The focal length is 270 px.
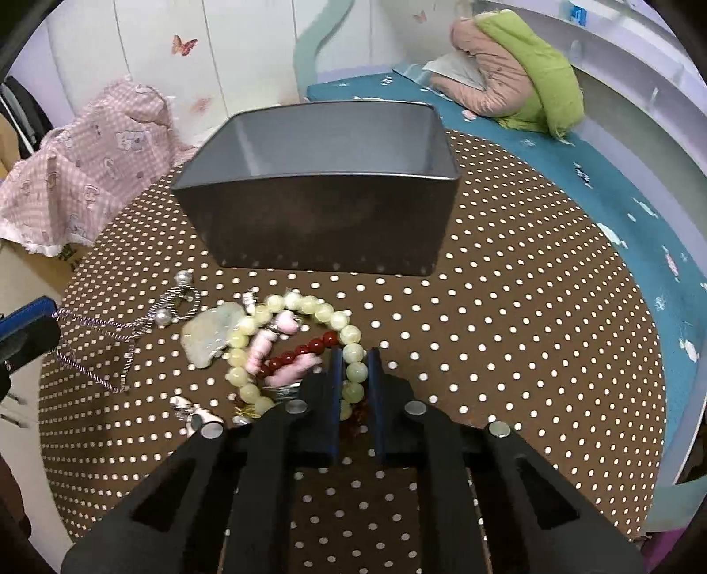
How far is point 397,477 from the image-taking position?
0.101 meters

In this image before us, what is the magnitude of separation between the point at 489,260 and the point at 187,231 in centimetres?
23.0

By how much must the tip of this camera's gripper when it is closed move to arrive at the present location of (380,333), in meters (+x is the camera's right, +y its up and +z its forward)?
(0.013, 0.013, 0.011)

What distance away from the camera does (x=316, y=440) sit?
0.070m

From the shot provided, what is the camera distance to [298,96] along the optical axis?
3.774 feet

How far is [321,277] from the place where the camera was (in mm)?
161

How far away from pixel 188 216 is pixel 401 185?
0.114 metres

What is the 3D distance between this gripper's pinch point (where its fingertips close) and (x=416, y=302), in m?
0.048

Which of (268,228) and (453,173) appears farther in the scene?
(268,228)

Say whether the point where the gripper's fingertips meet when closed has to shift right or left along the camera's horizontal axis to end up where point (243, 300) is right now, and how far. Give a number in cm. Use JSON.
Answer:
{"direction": "left", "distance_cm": 6.1}

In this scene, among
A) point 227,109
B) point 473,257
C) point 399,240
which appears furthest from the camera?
point 227,109

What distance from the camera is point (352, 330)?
0.133 metres

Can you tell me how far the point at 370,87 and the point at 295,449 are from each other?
4.646 ft

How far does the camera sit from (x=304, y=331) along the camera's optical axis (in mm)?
143

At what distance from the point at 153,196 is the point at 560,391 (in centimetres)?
39.1

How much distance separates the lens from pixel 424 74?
1.032 metres

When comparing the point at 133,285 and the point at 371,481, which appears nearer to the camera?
the point at 371,481

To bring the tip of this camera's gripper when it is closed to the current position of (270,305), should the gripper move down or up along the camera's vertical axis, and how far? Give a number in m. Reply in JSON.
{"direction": "up", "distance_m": 0.027}

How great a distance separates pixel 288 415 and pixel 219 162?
159mm

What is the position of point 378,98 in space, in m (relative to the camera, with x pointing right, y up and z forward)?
(0.112, 0.817, 0.973)

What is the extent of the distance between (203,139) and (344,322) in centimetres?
130.6

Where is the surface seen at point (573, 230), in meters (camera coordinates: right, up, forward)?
(0.188, 0.049, 0.173)

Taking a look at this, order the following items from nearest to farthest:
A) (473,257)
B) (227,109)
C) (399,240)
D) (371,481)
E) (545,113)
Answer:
(371,481)
(399,240)
(473,257)
(545,113)
(227,109)

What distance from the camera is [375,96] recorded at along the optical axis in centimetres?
98.8

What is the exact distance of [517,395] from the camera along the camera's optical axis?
0.115 m

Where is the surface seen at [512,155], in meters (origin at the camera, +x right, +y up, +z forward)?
(0.171, 0.142, 0.231)
